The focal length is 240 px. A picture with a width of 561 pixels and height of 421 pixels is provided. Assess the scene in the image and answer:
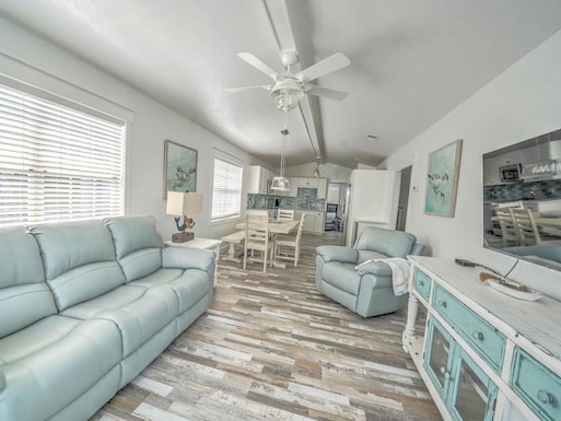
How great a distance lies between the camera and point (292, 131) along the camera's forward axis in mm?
4579

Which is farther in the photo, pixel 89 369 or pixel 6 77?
pixel 6 77

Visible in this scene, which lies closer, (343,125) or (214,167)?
(343,125)

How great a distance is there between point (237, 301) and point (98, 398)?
171 centimetres

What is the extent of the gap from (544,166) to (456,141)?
1.33m

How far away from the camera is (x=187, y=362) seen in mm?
1745

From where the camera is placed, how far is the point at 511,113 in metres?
1.91

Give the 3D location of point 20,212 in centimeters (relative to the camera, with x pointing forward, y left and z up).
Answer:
(166, 209, -2)

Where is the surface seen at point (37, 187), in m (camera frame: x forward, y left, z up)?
(1.77, 2.06, 0.19)

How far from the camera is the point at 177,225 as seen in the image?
3.10 m

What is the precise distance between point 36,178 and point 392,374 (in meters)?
3.28

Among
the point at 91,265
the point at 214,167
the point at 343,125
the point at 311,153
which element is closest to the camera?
the point at 91,265

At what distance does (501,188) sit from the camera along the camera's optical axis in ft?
5.67

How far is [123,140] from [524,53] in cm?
351

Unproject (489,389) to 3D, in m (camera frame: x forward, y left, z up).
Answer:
(1.15, -0.91, -0.80)

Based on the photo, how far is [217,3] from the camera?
5.04 feet

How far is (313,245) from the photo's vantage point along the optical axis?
6.55 meters

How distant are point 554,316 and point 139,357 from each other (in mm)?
2244

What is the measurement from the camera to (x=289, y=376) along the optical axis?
1.75m

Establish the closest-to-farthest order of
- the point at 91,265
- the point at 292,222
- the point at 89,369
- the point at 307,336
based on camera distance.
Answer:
the point at 89,369 → the point at 91,265 → the point at 307,336 → the point at 292,222

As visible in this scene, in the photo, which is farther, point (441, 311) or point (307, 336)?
point (307, 336)

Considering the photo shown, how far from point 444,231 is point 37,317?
3591 mm

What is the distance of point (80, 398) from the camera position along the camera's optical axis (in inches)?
43.3
